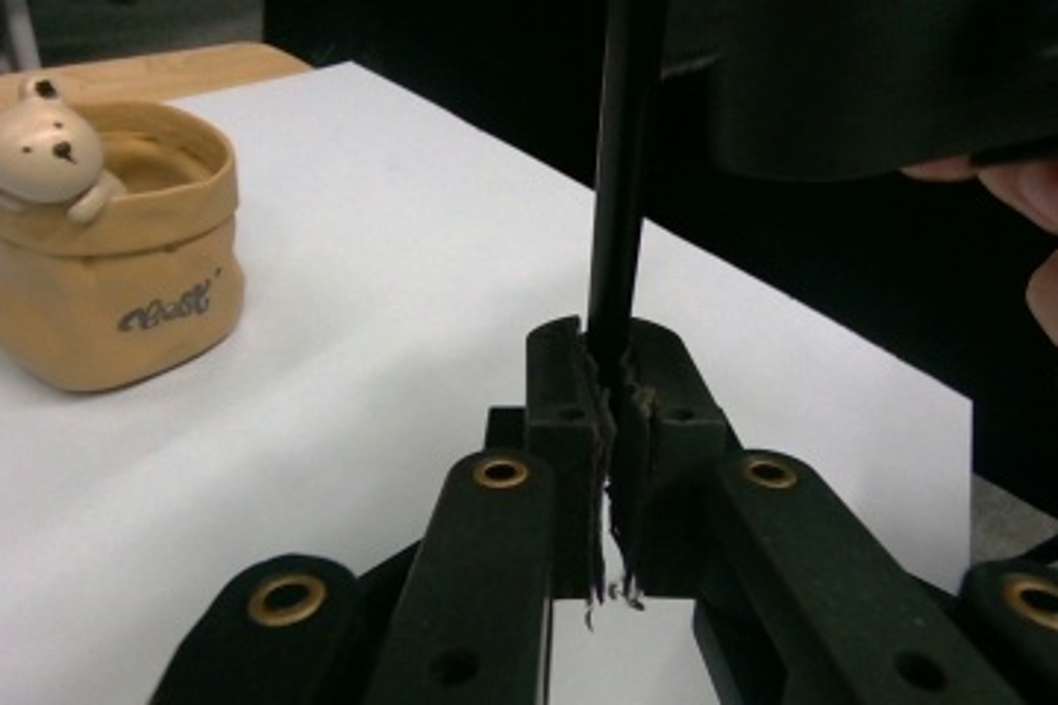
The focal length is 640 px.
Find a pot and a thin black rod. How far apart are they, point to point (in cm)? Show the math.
Pot: at (104, 280), depth ≈ 20.0 cm
Thin black rod: at (624, 174), depth ≈ 8.3 cm
Difference in the image plane ≈ 14.9 cm
Depth difference = 20.0 - 8.3 = 11.7 cm
Distance = √(difference in the image plane² + depth difference²) = √(14.9² + 11.7²) = 18.9 cm
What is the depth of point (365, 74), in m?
0.493
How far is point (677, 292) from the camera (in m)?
0.390
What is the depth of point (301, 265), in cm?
31.1
